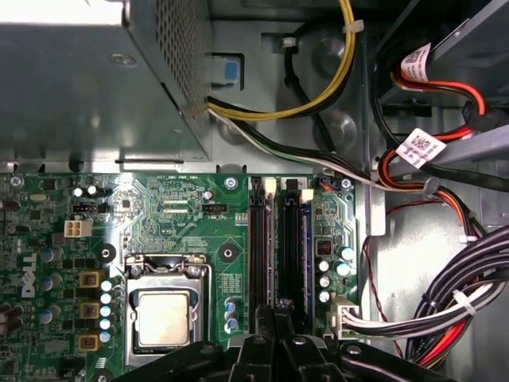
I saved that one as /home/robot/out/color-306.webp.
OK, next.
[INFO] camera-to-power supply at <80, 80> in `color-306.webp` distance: 8.2 centimetres
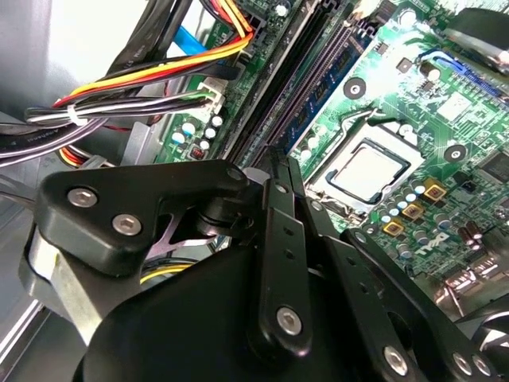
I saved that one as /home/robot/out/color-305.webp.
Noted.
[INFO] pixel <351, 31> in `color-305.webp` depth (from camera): 14.7 centimetres
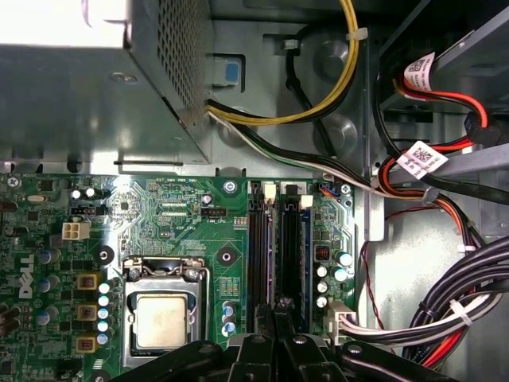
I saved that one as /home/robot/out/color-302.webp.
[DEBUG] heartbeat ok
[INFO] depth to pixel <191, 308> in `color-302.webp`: 18.9 centimetres
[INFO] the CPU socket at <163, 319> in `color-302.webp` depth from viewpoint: 18.7 centimetres
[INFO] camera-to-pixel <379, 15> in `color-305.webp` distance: 13.1 centimetres
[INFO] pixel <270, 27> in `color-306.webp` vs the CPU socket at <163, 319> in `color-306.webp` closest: The CPU socket at <163, 319> in `color-306.webp`
